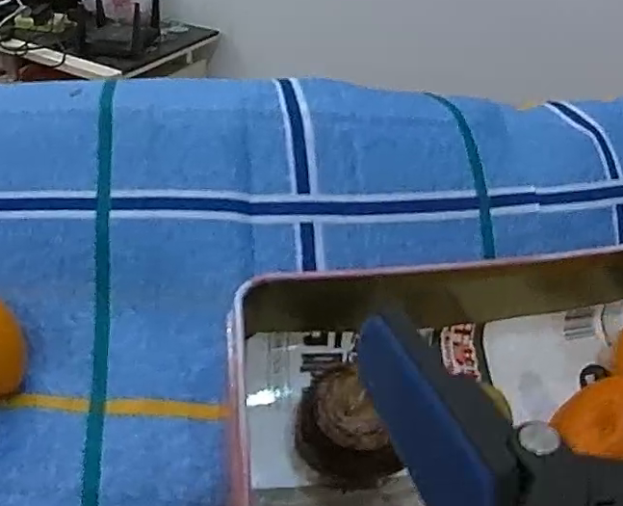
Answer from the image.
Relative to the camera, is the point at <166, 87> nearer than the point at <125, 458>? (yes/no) No.
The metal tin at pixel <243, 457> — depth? Approx. 13.6cm.
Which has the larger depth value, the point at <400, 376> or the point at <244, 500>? The point at <244, 500>.
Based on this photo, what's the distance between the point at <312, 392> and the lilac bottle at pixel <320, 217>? I can't find the lilac bottle in this picture.
